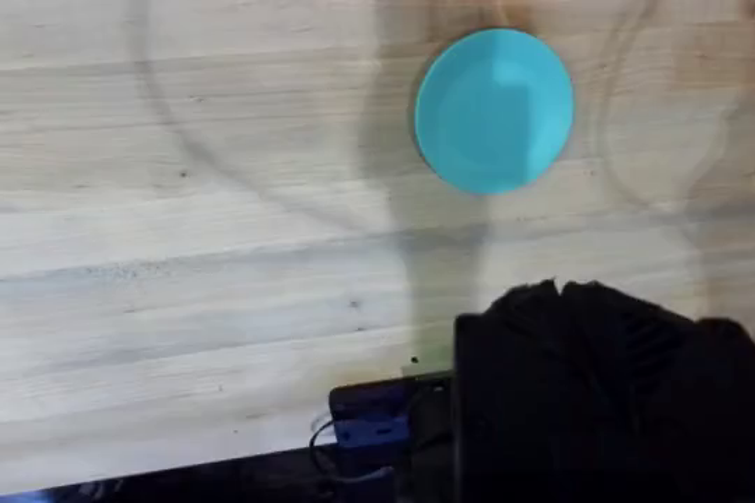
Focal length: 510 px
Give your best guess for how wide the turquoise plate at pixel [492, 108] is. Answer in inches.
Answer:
Measured across, the turquoise plate at pixel [492, 108] comes to 4.5 inches.
